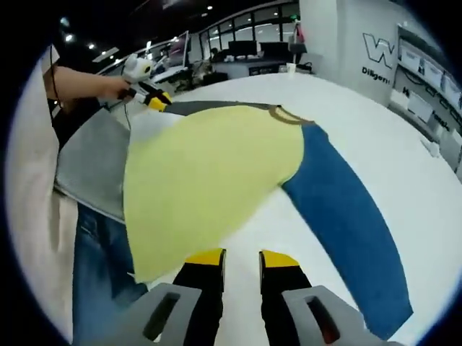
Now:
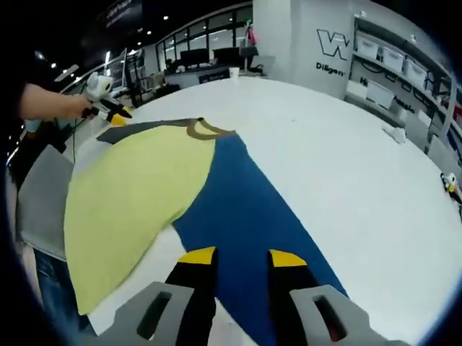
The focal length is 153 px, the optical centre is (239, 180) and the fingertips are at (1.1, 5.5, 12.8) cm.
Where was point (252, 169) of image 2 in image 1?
[336, 156]
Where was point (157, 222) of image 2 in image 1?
[265, 184]
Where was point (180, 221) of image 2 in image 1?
[290, 186]
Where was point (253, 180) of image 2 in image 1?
[339, 166]
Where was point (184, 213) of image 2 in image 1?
[290, 178]
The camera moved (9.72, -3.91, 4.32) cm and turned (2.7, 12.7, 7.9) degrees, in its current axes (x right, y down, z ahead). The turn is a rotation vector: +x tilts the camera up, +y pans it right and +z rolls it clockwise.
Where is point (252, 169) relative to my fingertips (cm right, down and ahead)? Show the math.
Match in image 1: (336, 156)
Lens distortion: too large to triangulate
Estimated depth ~ 23.6 cm
Right of the camera = (x - centre x) * depth / focal length = (252 - 239) * 23.6 / 153 = 2.0 cm
Down from the camera = (y - centre y) * depth / focal length = (169 - 180) * 23.6 / 153 = -1.7 cm
Offset = (right, down, depth) - fingertips = (2.0, -1.7, 23.6) - (1.1, 5.5, 12.8) = (0.9, -7.2, 10.8) cm
Is that point where the fingertips would close? no
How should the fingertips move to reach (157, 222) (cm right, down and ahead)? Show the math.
Match in image 1: (265, 184)
Lens distortion: too large to triangulate
Estimated depth ~ 17.5 cm
Right of the camera ~ -10.7 cm
Down from the camera ~ 5.6 cm
Offset = (right, down, depth) - fingertips = (-10.7, 5.6, 17.5) - (1.1, 5.5, 12.8) = (-11.8, 0.1, 4.7) cm
Is that point where the fingertips would close? no
